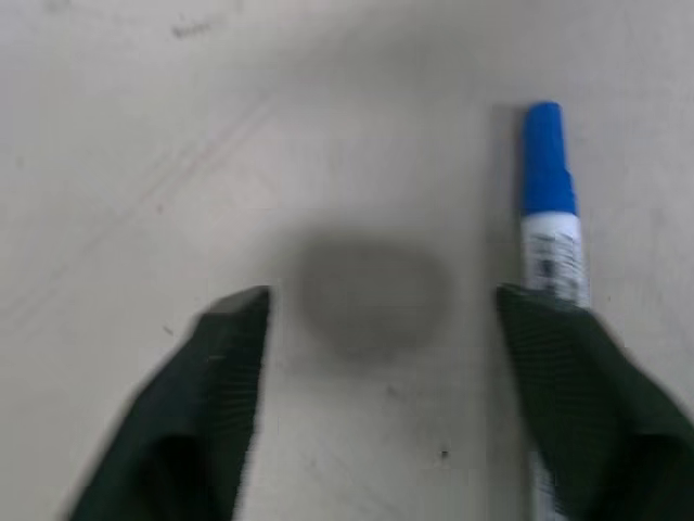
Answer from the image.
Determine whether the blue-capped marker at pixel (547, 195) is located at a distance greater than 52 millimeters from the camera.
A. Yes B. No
A
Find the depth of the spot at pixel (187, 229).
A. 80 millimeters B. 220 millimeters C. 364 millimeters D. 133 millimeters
D
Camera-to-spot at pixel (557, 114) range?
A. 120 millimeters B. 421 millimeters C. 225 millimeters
A
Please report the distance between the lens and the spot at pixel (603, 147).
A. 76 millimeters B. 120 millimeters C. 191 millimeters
B
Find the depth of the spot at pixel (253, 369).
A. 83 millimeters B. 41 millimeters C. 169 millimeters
A
